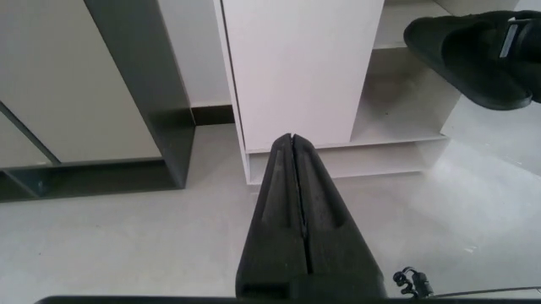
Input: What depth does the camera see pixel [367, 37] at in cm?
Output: 32.7 centimetres.
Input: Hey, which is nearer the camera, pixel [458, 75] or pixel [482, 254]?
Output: Pixel [458, 75].
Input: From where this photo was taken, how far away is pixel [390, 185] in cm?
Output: 53.8 centimetres.
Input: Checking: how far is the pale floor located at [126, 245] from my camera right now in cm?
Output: 47.3 centimetres.
